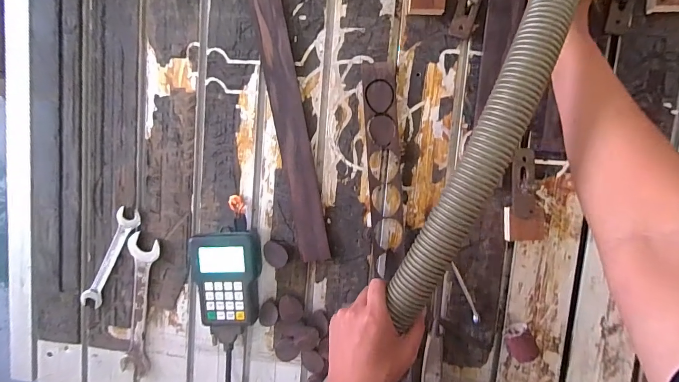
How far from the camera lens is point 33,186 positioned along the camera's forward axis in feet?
1.987

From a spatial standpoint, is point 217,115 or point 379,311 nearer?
point 379,311

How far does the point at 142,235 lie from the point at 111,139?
0.170 m

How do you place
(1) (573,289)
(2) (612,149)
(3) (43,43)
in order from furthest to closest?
1. (3) (43,43)
2. (1) (573,289)
3. (2) (612,149)

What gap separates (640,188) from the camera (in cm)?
30.7

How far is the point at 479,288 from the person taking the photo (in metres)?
0.535

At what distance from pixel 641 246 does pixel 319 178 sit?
39.2cm

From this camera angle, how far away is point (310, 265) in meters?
0.566

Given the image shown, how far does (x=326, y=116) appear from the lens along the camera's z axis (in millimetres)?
542

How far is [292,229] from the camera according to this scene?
1.835 feet

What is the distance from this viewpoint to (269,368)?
0.591 metres

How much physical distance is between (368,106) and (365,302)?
289mm

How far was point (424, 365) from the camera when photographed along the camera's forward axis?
539mm

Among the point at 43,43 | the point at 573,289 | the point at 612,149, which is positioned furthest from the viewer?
the point at 43,43

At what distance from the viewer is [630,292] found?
279mm

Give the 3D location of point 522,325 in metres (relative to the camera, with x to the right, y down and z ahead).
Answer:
(0.274, 0.201, 0.523)

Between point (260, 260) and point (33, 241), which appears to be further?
point (33, 241)

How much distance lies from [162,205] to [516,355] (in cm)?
60.6

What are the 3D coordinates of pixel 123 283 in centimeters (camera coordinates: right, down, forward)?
(-37.7, 16.1, 60.3)

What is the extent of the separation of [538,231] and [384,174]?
23.5 cm

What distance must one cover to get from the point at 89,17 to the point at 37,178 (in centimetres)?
29.1

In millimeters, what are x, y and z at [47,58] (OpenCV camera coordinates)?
(-491, -223, 582)
